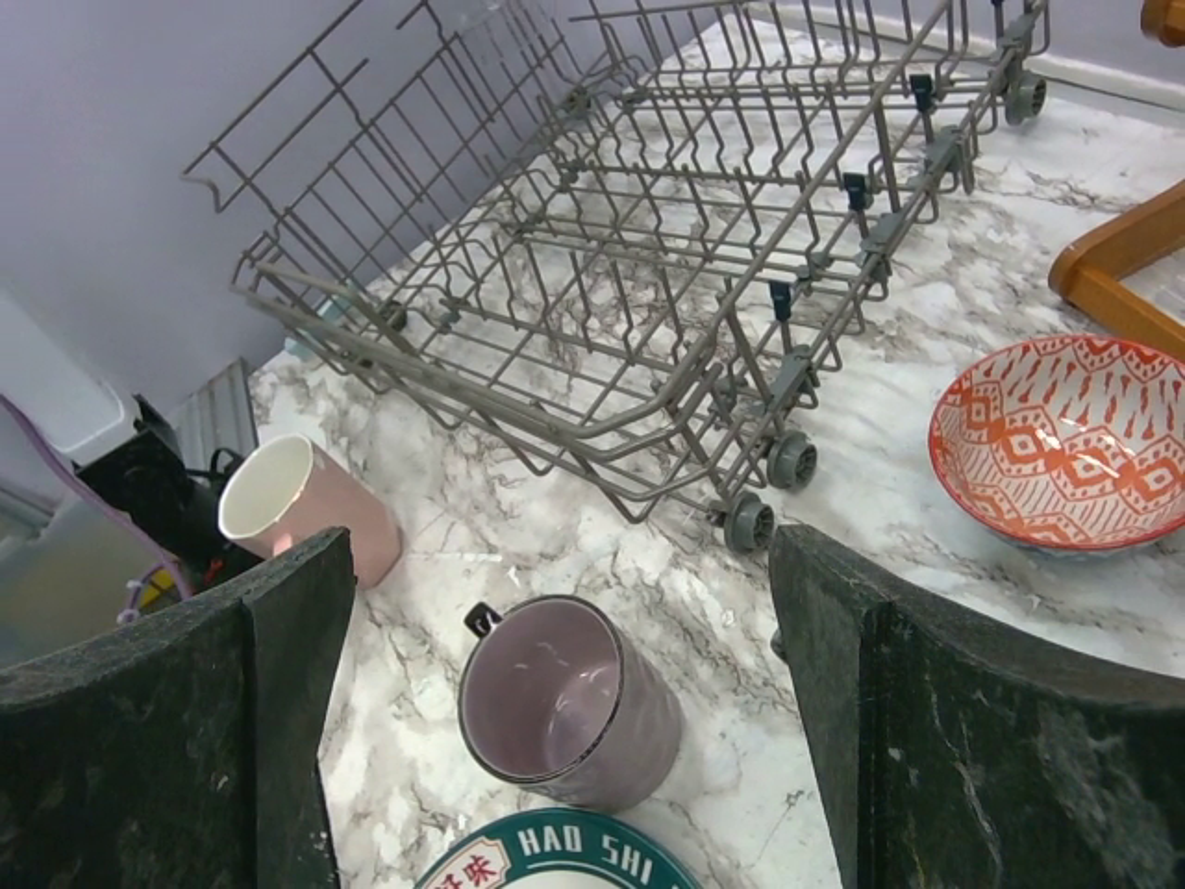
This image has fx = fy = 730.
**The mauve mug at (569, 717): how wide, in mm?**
about 116 millimetres

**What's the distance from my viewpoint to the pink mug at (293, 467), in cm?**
about 52 centimetres

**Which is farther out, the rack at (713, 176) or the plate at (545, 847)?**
the rack

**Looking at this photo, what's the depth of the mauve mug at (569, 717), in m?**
about 0.41 metres

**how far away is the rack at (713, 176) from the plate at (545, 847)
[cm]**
about 53 centimetres

